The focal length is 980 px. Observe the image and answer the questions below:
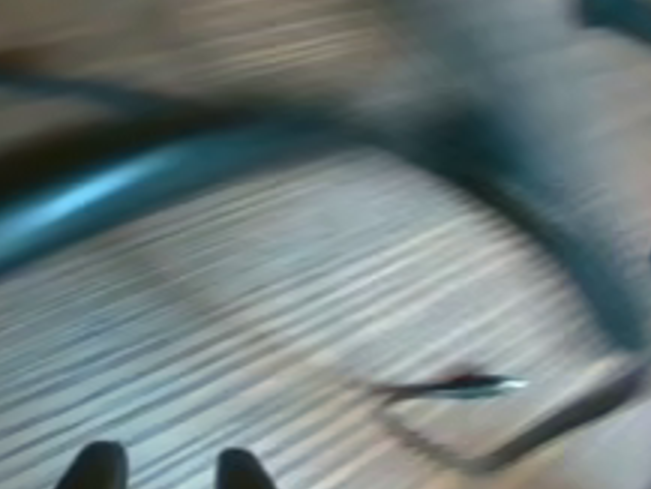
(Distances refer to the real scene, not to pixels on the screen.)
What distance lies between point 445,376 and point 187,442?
115 mm

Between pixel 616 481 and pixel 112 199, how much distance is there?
1.122 feet

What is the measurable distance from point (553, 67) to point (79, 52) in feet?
0.642

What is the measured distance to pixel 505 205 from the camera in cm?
33.8

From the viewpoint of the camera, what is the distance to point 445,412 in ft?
1.124

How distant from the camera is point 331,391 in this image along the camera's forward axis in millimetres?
289

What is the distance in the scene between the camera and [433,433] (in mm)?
341

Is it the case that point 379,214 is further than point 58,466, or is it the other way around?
point 379,214

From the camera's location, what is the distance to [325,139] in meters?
0.258

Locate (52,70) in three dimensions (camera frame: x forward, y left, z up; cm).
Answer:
(18.7, 5.5, 3.5)

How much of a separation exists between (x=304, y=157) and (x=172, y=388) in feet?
0.221

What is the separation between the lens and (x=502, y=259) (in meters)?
0.346

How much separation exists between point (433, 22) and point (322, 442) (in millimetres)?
126

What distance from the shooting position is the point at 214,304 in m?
0.242

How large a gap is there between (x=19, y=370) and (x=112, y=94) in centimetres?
6.2

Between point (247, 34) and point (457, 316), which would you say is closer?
point (247, 34)

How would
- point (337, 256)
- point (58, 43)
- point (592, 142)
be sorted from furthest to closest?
point (592, 142)
point (337, 256)
point (58, 43)

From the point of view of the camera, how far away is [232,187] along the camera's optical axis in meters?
0.236

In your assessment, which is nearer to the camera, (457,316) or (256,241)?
(256,241)

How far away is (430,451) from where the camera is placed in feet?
1.122

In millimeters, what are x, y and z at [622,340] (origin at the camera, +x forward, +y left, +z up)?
(443, -124, -40)

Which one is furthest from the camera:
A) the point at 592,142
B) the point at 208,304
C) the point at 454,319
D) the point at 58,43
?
the point at 592,142

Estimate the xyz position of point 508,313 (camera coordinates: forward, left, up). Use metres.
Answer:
(0.360, -0.063, -0.023)
